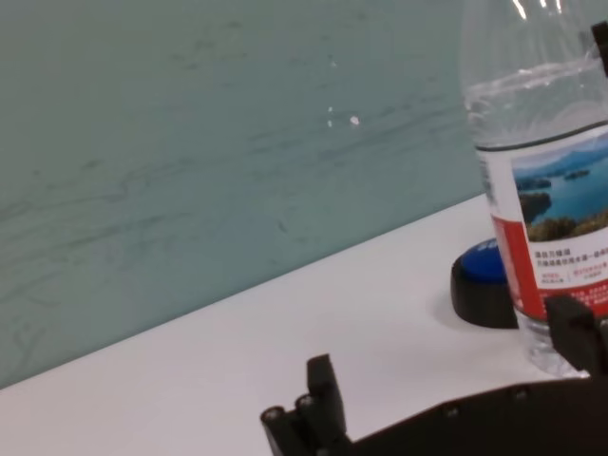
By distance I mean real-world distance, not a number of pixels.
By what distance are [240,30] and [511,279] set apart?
1.154 ft

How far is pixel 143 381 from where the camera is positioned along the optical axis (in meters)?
0.44

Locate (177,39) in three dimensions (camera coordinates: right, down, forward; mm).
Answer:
(-118, -176, 508)

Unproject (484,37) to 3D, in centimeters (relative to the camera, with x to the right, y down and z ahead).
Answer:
(7.9, -9.2, 26.4)

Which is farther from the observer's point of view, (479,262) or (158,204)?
(158,204)

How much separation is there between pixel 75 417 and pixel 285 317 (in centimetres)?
17.3

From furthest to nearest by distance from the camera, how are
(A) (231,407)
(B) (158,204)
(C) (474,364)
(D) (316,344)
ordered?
(B) (158,204) → (D) (316,344) → (A) (231,407) → (C) (474,364)

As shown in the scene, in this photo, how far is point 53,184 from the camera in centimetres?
49.9

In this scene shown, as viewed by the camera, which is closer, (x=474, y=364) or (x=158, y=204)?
(x=474, y=364)

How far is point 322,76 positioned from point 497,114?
321mm

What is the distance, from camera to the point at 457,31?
592 mm

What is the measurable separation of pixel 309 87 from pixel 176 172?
0.15 m

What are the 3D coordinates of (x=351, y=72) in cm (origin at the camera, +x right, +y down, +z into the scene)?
(4.0, -16.4, 56.5)

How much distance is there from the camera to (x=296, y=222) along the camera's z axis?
22.69 inches

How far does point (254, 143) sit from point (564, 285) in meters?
0.34

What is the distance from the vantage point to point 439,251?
516 mm

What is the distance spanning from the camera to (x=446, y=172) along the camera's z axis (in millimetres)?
620

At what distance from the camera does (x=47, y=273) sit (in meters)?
0.51

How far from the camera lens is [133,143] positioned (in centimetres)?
51.3

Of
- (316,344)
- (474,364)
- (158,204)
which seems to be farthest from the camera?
(158,204)

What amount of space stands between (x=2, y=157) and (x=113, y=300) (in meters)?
0.15

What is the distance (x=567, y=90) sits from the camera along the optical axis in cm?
24.4

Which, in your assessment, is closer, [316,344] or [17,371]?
[316,344]
